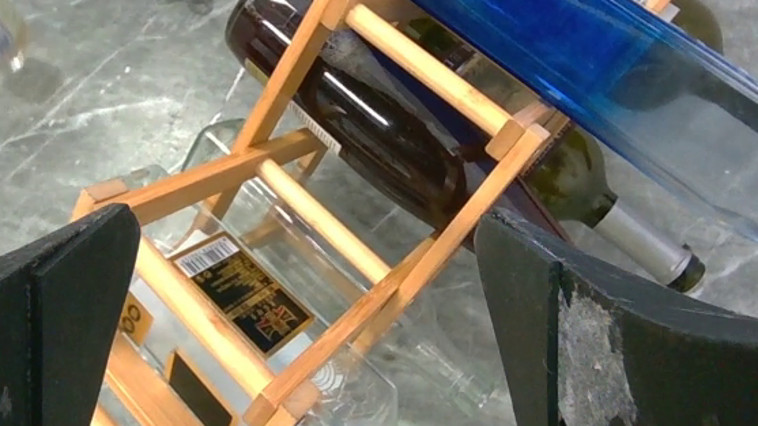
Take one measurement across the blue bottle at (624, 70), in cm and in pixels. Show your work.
Actual size ≈ 5.9 cm
Opposite edges: (586, 130), (660, 17)
Size in the image = √((660 - 586)² + (130 - 17)²) = 135 px
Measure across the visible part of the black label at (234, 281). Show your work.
Actual size ≈ 7.0 cm
Opposite edges: (198, 245), (291, 338)
Size in the image = √((291 - 198)² + (338 - 245)²) = 132 px
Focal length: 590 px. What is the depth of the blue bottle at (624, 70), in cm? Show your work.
Depth = focal length × actual size / size in the image = 590 × 5.9 / 135 = 25.8 cm
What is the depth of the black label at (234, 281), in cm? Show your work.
Depth = focal length × actual size / size in the image = 590 × 7.0 / 132 = 31.3 cm
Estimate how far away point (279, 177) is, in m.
0.33
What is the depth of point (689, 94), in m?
0.26
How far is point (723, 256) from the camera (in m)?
0.47
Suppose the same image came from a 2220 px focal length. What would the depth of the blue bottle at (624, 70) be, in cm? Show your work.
Depth = focal length × actual size / size in the image = 2220 × 5.9 / 135 = 97.0 cm
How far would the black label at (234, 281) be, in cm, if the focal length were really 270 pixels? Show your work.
Depth = focal length × actual size / size in the image = 270 × 7.0 / 132 = 14.3 cm
